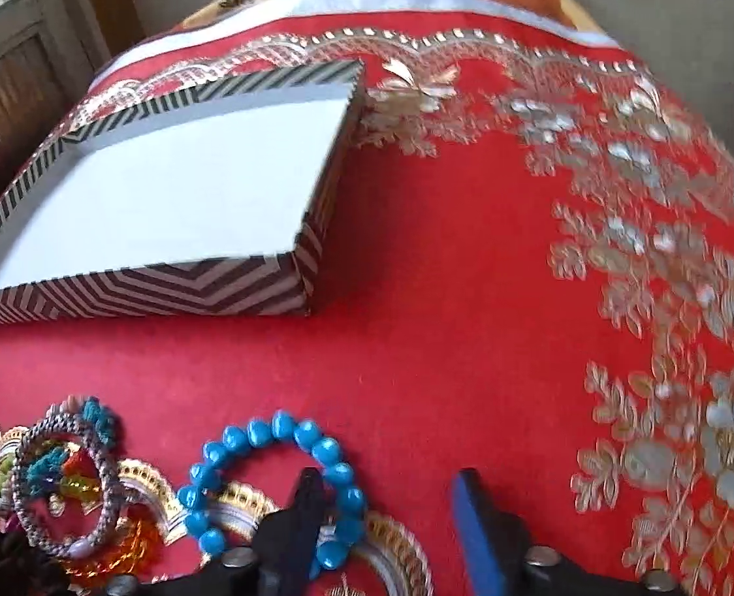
depth to the surface at (x=581, y=95): 30 cm.
depth to the surface at (x=659, y=91): 29 cm.
shallower of the surface at (x=202, y=80) and the surface at (x=415, y=138): The surface at (x=415, y=138).
the surface at (x=220, y=102) camera range: 29 cm.
the surface at (x=509, y=161) depth estimate: 23 cm.
distance camera to the surface at (x=696, y=565): 8 cm.
the surface at (x=415, y=138) to the surface at (x=696, y=565) dist: 28 cm.
